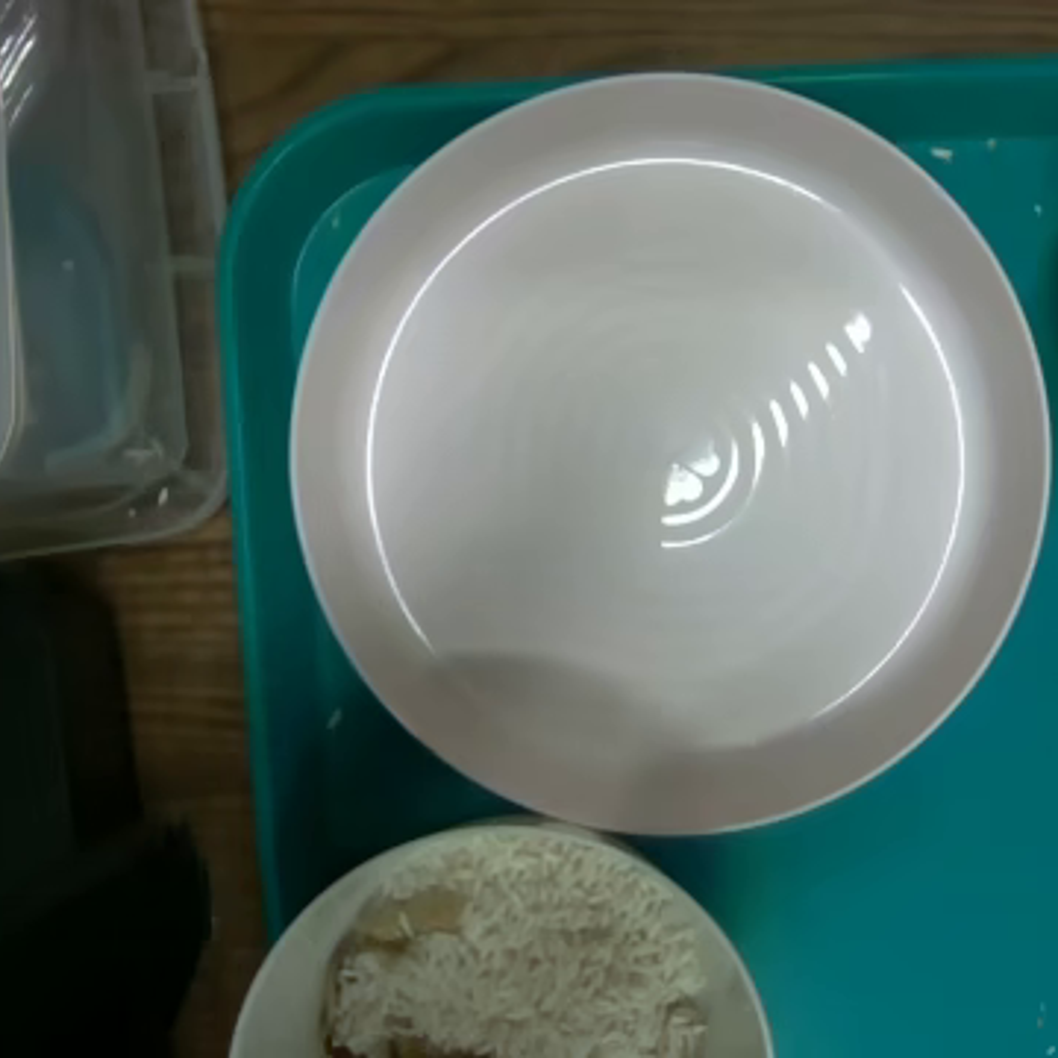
> Before I pick it up, is the white plate at [671, 439] wider than 0.3 m? Write 1 for yes and 0 for no.
0
